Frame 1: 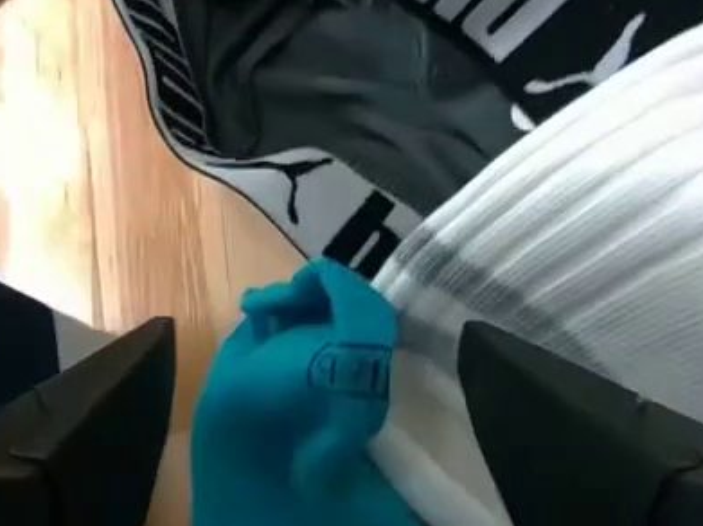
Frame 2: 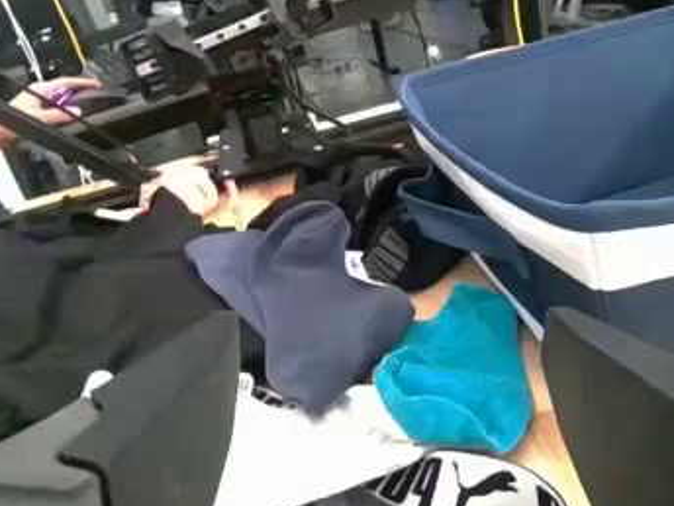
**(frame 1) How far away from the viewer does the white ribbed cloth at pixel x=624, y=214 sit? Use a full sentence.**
From the lens, the white ribbed cloth at pixel x=624, y=214 is about 11.1 centimetres away.

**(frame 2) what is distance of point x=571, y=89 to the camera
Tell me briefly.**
The depth of point x=571, y=89 is 46.6 centimetres.

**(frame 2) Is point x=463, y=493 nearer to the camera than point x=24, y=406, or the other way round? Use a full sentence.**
Of point x=24, y=406 and point x=463, y=493, the camera is closer to point x=463, y=493.

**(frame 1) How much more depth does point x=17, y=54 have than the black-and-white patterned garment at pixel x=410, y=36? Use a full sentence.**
Measured from the camera, point x=17, y=54 sits behind the black-and-white patterned garment at pixel x=410, y=36 by 9.7 centimetres.

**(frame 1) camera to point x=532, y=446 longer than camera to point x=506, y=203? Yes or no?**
no

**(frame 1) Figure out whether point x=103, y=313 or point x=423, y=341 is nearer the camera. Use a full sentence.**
Of point x=103, y=313 and point x=423, y=341, the one nearer the lens is point x=423, y=341.

